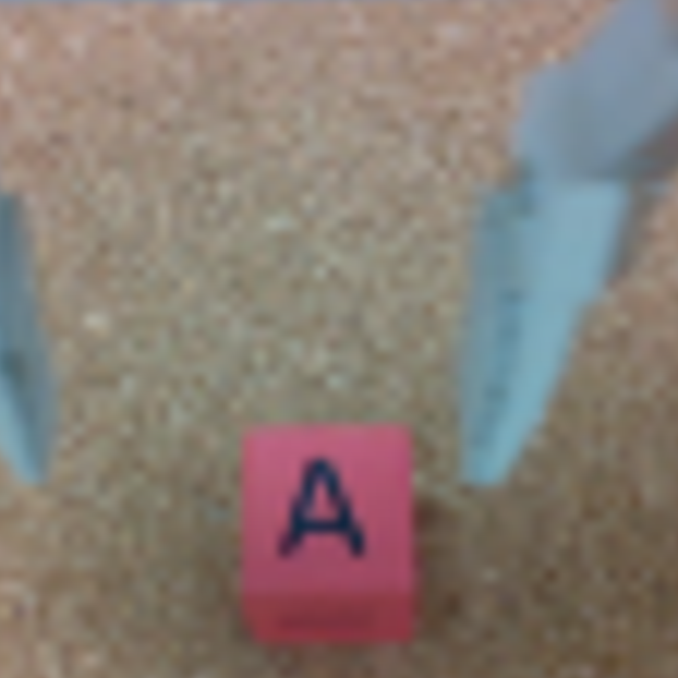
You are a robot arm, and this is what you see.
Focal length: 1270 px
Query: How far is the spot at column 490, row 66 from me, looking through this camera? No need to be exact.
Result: approximately 36 cm
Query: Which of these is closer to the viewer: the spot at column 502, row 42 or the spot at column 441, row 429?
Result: the spot at column 441, row 429
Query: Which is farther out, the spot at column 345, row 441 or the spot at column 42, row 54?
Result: the spot at column 42, row 54
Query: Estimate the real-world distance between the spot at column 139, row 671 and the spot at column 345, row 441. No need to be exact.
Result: approximately 7 cm
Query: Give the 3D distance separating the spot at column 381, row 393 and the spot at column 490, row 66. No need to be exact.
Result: approximately 11 cm
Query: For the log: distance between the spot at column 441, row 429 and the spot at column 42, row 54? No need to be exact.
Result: approximately 17 cm
